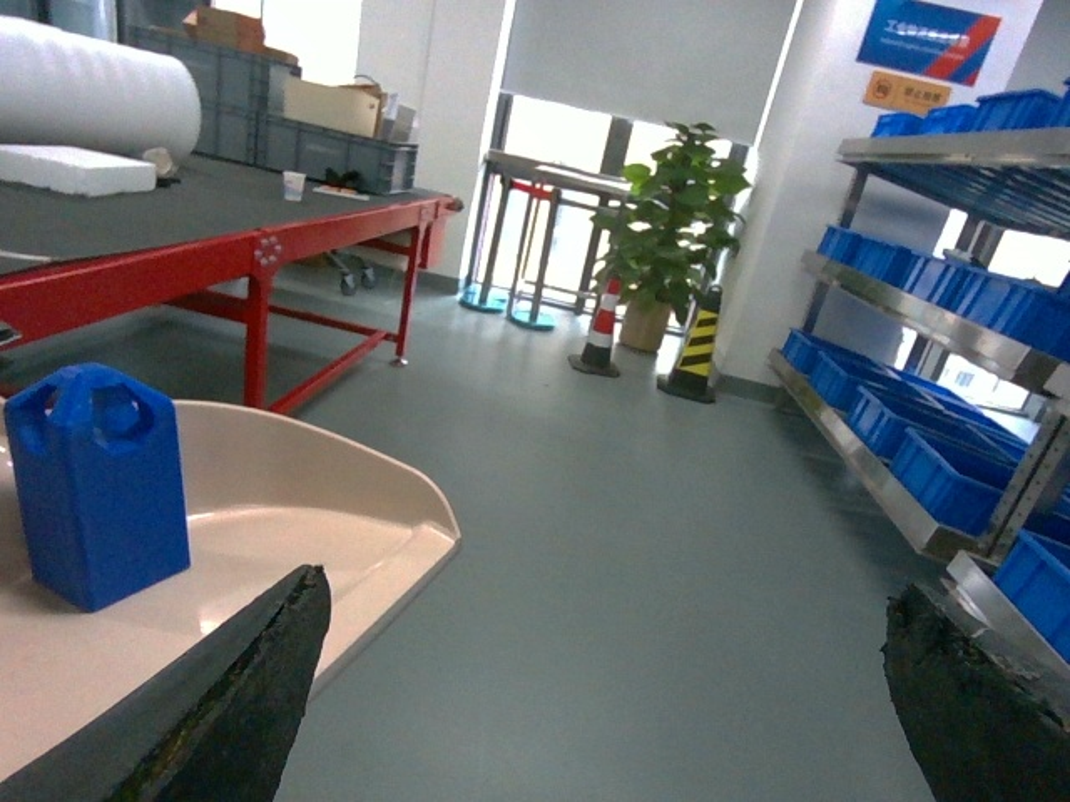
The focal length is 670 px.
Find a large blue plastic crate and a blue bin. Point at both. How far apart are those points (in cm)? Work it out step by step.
Large blue plastic crate: pixel (960, 483), depth ≈ 197.5 cm
Blue bin: pixel (97, 468), depth ≈ 25.6 cm
Offset across the image ≈ 141.1 cm
Depth offset = 197.5 - 25.6 = 171.9 cm
Distance = √(offset across the image² + depth offset²) = √(141.1² + 171.9²) = 222.4 cm
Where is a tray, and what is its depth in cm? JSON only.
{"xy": [285, 493], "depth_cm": 35.2}
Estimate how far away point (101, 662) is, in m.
0.24
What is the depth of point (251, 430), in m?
0.35
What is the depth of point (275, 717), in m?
0.08
